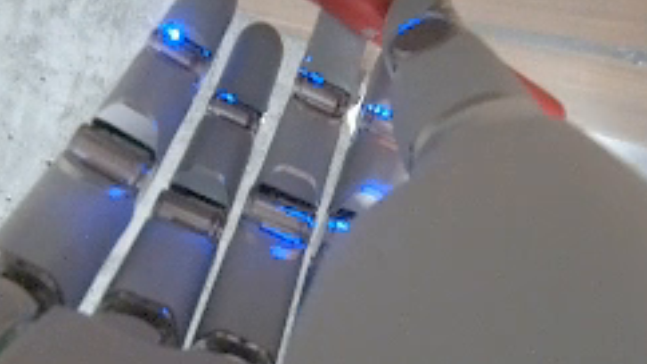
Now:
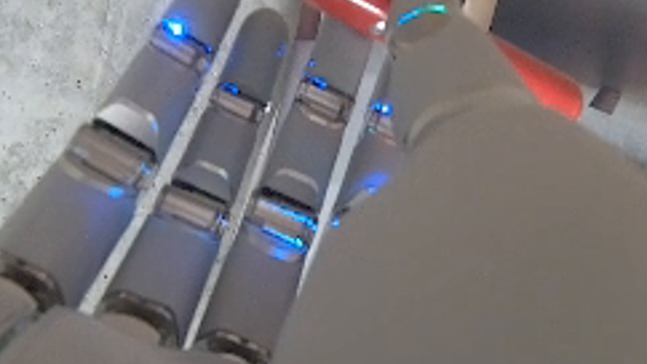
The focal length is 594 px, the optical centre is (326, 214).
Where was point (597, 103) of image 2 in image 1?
out of view
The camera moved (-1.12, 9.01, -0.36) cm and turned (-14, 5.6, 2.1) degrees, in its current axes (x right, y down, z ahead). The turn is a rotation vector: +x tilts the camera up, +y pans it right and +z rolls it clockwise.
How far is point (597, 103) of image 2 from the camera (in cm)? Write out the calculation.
Same point in image 1: out of view, so can't triangulate
Depth by eye ≈ 49.6 cm
